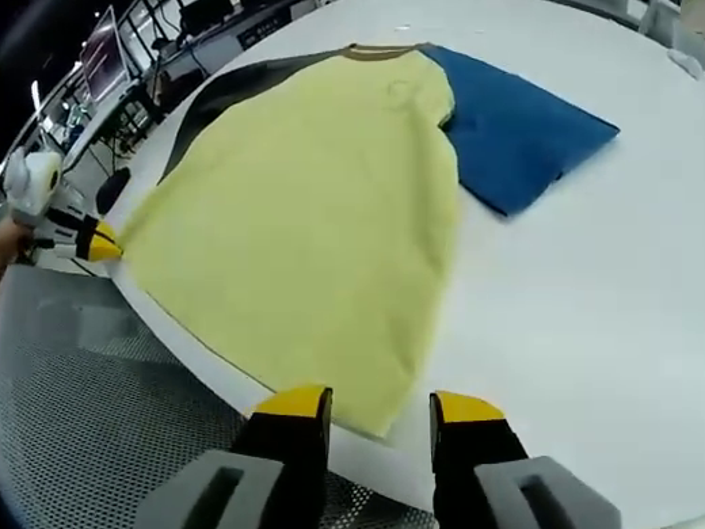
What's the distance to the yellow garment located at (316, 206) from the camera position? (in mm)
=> 205 millimetres.
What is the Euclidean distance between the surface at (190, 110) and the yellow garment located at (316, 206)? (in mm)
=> 350 millimetres.
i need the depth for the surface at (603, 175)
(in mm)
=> 151 millimetres.
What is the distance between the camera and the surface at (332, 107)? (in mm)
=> 266 millimetres.
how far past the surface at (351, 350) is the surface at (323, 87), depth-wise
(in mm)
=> 148 millimetres.
